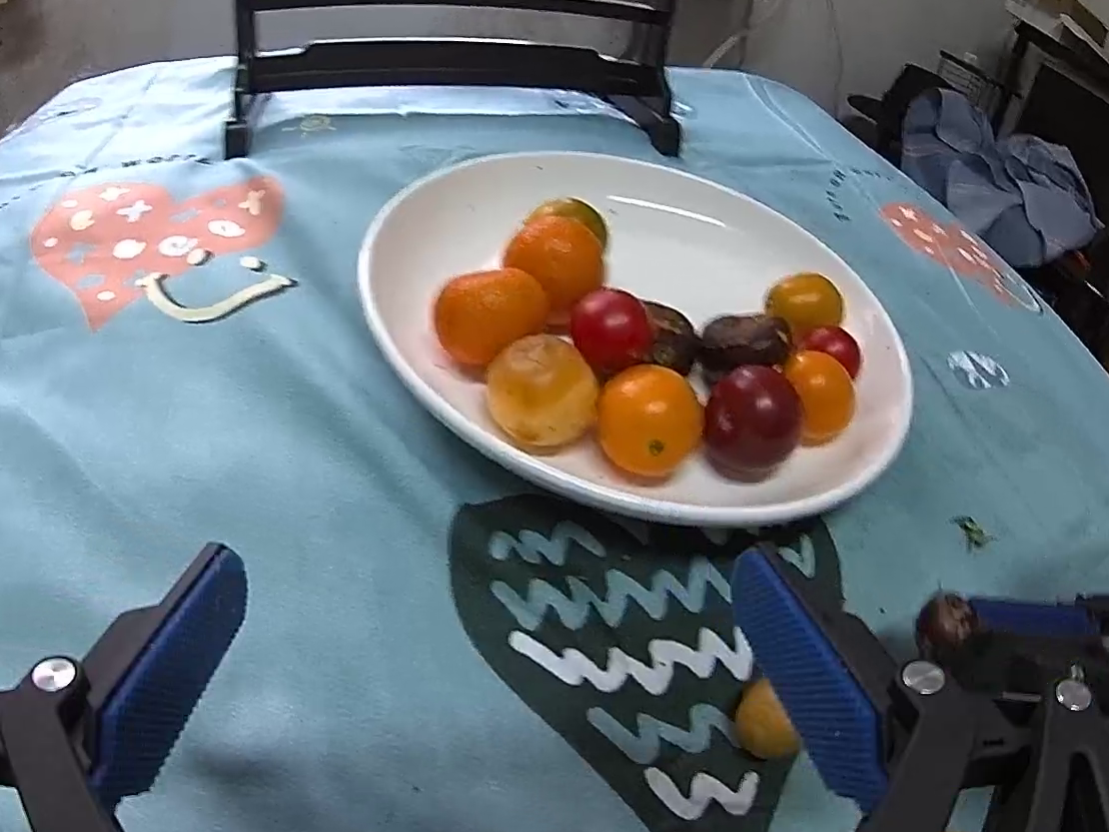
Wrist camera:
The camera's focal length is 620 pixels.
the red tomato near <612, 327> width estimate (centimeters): 2.8
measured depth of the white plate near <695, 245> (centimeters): 33.9
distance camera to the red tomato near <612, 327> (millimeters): 209
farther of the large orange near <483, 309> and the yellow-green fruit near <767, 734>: large orange
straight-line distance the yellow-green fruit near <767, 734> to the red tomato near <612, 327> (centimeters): 14.1
